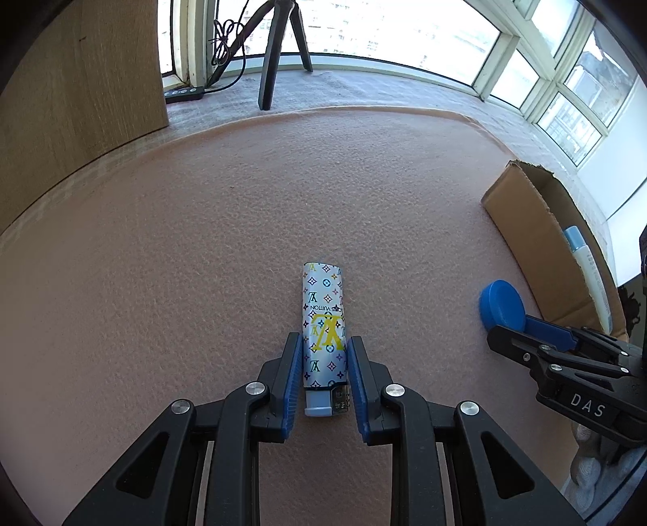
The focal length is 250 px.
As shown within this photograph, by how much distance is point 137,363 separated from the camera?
0.337 ft

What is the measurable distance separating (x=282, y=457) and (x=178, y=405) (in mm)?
67

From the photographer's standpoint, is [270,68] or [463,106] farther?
[463,106]

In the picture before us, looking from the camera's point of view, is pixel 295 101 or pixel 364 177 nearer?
pixel 364 177

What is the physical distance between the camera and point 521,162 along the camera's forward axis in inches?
7.09

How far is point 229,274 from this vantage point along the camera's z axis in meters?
0.138

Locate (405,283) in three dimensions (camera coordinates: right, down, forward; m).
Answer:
(0.053, 0.005, 0.158)

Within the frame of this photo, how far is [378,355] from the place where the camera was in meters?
0.133

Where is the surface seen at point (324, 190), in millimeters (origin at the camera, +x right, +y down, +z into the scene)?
(0, -65, 183)

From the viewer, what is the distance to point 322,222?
168 mm

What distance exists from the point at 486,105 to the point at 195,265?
3.195 feet

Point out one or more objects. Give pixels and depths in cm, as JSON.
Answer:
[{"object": "pink mat", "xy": [242, 223], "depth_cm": 15.6}, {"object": "disc", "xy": [502, 304], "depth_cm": 15.3}, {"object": "white lighter", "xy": [324, 324], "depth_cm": 12.0}]

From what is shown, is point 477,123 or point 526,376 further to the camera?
point 477,123

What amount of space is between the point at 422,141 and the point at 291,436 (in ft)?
1.057

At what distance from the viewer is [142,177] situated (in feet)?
0.523

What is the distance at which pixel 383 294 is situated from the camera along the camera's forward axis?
0.151 meters

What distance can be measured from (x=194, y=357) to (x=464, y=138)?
43.8 centimetres

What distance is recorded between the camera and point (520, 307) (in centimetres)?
15.6
